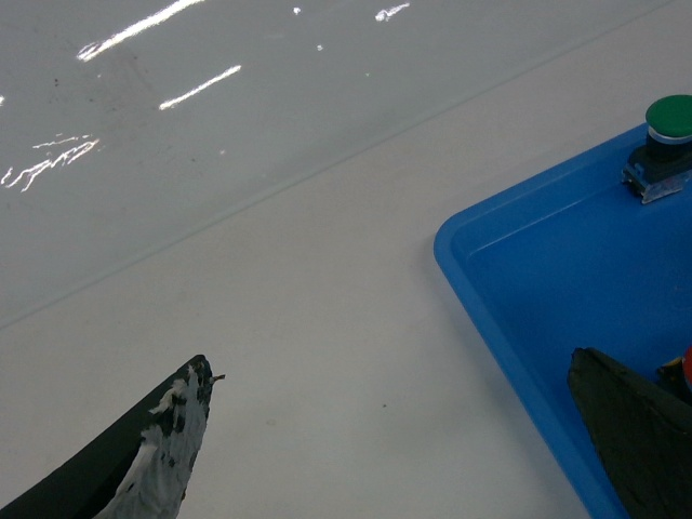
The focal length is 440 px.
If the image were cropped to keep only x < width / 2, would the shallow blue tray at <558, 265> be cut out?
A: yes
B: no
A

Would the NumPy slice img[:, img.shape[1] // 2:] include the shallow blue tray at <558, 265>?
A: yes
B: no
A

